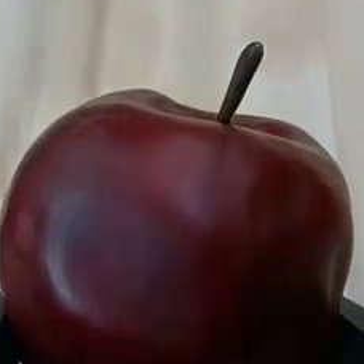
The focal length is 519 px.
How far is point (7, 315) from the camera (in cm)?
9.3
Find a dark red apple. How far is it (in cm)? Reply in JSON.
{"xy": [176, 273], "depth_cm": 7.5}
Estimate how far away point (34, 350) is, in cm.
8.9
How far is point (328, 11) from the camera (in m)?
0.289
